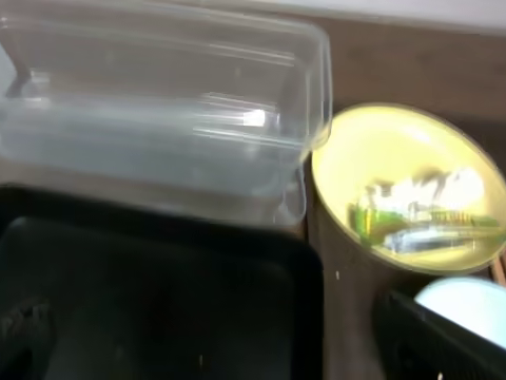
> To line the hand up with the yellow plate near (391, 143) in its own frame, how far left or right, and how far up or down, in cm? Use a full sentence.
The alignment correction needed for the yellow plate near (391, 143) in the end effector's frame is 19.2 cm right and 4.2 cm down.
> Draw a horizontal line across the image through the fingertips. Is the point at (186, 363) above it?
No.
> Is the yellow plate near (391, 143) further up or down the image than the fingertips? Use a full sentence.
The yellow plate near (391, 143) is further up in the image.
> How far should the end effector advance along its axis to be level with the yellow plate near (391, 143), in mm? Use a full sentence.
The axial distance from the jaws to the yellow plate near (391, 143) is 280 mm.
